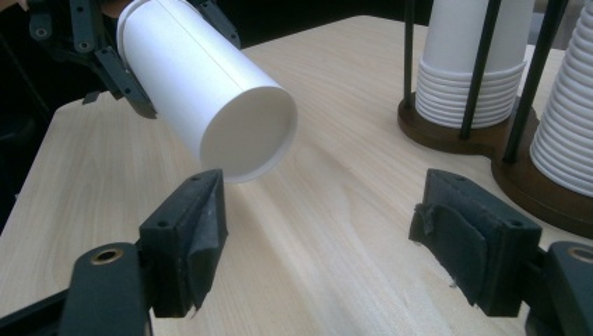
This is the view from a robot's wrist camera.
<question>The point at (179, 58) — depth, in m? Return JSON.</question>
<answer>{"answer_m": 0.141}</answer>
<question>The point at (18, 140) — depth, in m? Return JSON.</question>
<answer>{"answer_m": 0.394}</answer>
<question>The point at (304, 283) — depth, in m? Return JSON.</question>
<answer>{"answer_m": 0.172}</answer>
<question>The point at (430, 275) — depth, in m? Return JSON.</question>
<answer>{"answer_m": 0.163}</answer>
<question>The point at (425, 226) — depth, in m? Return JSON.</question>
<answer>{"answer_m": 0.093}</answer>
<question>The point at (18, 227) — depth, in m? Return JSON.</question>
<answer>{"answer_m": 0.258}</answer>
